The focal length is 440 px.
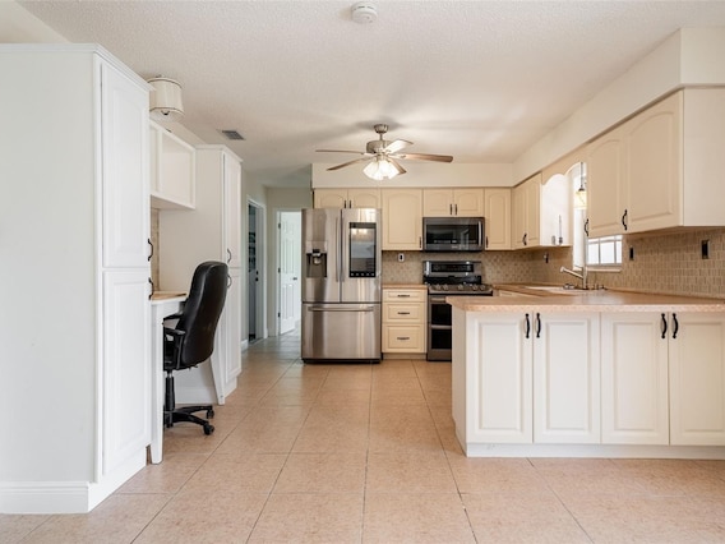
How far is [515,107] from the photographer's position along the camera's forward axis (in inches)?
138

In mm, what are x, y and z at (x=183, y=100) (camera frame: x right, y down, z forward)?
(-1368, -1314, 3453)

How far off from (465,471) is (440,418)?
830mm

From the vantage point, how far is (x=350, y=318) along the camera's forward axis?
5.08m

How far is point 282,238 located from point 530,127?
445cm

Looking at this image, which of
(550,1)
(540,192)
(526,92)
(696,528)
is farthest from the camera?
(540,192)

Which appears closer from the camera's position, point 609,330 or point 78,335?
point 78,335

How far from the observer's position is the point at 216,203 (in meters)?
3.55

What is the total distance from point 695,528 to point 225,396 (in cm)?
307

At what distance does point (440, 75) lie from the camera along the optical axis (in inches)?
116

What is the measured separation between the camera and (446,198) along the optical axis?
17.9ft

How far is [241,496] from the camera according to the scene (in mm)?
2078

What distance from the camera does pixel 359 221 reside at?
5.09 m

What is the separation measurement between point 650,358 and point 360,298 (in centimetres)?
317

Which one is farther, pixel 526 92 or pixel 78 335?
pixel 526 92

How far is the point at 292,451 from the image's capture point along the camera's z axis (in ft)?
8.43

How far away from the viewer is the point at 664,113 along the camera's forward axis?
2492 mm

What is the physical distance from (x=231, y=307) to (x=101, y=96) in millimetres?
2017

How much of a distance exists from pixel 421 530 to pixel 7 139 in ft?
7.82

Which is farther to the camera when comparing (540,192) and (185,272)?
(540,192)

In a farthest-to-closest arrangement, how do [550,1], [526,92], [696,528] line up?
[526,92] > [550,1] > [696,528]

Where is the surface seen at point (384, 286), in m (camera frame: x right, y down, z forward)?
(0.27, 0.18, 5.33)

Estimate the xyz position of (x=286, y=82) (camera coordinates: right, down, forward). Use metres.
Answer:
(-0.52, -1.31, 3.10)
